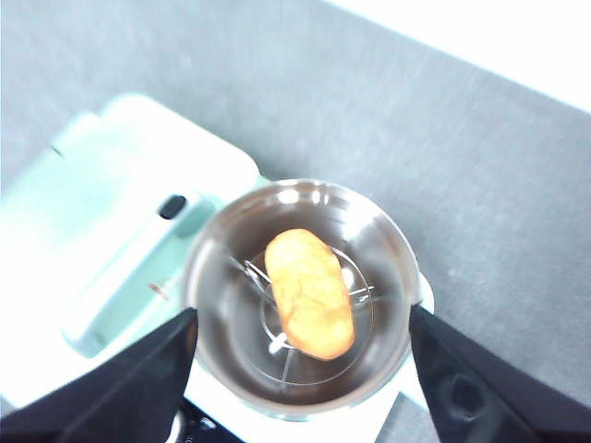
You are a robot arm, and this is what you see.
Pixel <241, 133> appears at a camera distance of 49.7 cm.
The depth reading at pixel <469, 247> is 43.6 cm.
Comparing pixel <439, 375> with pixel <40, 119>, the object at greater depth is pixel <40, 119>.
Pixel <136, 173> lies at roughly 36.6 cm from the camera.
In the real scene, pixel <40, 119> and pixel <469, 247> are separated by 51.5 cm, point to point.
